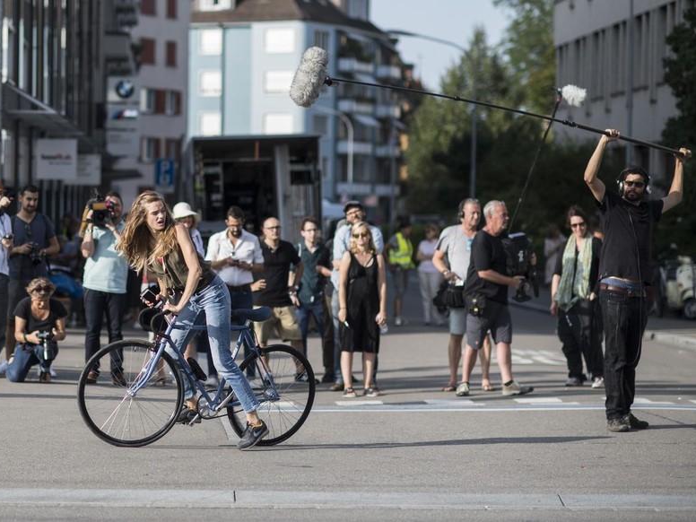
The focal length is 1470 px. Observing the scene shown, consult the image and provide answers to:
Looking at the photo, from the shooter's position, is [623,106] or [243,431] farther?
[623,106]

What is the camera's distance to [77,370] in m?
15.4

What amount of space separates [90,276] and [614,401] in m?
5.42

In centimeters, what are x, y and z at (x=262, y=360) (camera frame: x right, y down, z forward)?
(-57, 66, 984)

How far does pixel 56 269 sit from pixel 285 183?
6418mm

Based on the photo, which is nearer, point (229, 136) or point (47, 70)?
point (229, 136)

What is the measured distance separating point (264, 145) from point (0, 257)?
1345 cm

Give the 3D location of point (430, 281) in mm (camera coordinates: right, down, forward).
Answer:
(1376, 338, 24714)

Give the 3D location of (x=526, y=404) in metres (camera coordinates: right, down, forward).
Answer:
(1.54, 1.24, 12.66)

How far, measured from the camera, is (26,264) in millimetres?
14742

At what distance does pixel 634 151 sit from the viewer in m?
42.2

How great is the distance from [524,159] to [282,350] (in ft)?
110

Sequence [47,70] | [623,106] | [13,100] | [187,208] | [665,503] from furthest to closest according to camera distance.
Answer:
[623,106], [47,70], [13,100], [187,208], [665,503]

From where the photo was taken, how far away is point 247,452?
952cm

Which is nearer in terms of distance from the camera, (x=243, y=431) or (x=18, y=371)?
(x=243, y=431)

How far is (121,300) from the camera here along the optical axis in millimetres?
13984

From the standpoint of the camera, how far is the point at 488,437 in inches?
410

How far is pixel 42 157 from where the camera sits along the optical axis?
28.0m

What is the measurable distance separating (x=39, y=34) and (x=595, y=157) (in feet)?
75.3

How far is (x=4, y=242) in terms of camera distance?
14.2 m

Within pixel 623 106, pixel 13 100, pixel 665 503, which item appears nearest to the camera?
pixel 665 503

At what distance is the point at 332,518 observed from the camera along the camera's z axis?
23.5 feet

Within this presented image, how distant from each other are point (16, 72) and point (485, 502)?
69.2ft
